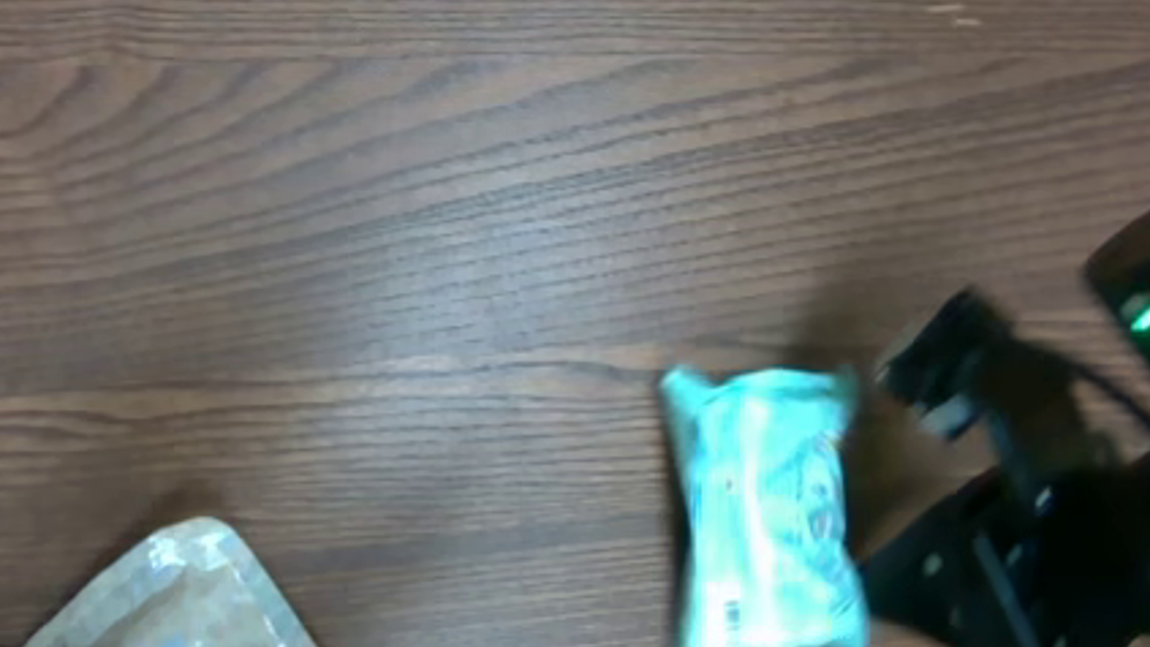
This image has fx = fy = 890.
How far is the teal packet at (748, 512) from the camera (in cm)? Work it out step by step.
Physical size: about 6.6 cm
Edges: (689, 516), (844, 508)
Apparent size = sqrt((844 - 689)^2 + (516 - 508)^2) = 155 px
Depth = focal length * physical size / apparent size = 890 * 6.6 / 155 = 37.9 cm
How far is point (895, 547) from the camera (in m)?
0.345
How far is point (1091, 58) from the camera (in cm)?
42.0
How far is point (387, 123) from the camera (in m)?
0.354
